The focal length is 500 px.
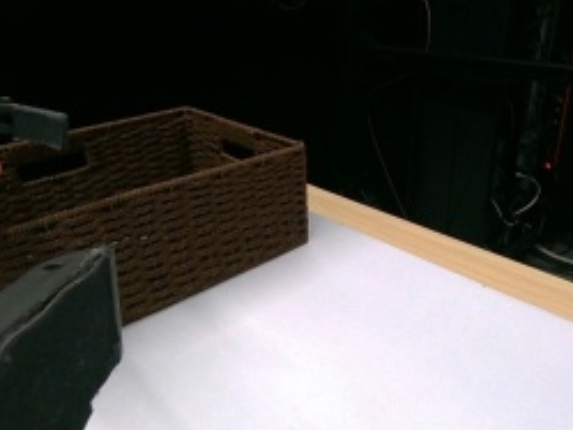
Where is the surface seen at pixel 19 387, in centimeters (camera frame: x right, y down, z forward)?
(-3.5, 2.3, 6.6)

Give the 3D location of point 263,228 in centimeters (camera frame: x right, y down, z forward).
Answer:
(-2.4, 1.5, 54.1)

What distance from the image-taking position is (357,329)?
1.441ft

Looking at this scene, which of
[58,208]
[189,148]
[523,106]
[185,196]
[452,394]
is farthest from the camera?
[523,106]

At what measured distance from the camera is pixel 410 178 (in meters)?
1.642

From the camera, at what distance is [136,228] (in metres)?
0.444

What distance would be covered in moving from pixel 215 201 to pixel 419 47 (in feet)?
3.524

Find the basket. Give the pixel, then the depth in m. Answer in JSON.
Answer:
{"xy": [171, 201], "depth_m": 0.458}

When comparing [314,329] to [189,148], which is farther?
[189,148]

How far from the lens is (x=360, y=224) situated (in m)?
0.671

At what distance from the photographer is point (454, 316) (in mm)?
446

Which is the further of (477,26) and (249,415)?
(477,26)

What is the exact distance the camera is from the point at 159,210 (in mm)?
454

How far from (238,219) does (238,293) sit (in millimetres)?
75

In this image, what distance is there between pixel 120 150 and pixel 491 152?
1.115 metres

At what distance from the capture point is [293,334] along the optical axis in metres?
0.442

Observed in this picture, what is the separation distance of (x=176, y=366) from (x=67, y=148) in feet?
1.159

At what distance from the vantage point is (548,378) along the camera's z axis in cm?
36.9
